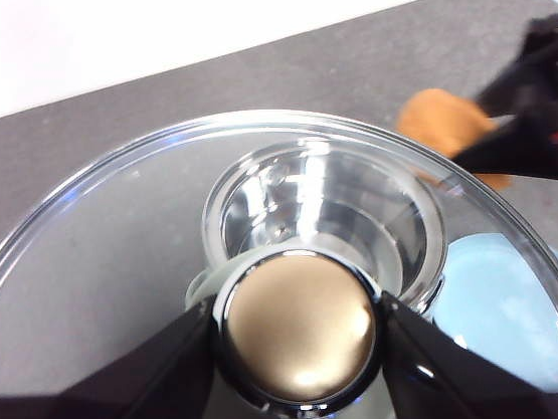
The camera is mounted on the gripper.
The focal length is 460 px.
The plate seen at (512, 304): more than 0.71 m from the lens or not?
Nope.

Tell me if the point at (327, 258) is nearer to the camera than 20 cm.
Yep.

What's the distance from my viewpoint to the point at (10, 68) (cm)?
70.2 cm.

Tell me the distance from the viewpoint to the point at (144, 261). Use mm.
575 mm.

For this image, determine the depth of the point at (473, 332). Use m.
0.507 m.

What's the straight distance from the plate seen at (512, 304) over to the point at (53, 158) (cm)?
65.6 cm.

